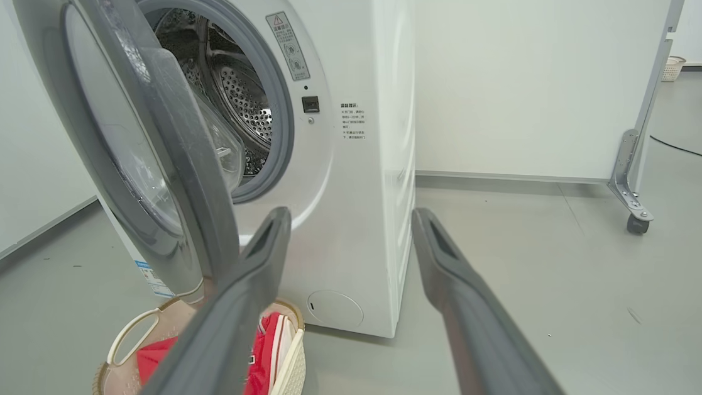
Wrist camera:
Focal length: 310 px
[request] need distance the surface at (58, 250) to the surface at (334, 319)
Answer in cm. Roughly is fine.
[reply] Approximately 116 cm
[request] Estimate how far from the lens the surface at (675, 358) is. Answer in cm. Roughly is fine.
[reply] Approximately 51 cm
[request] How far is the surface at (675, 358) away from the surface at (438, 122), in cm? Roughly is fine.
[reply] Approximately 76 cm
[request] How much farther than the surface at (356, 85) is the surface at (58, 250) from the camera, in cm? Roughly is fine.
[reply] Approximately 70 cm
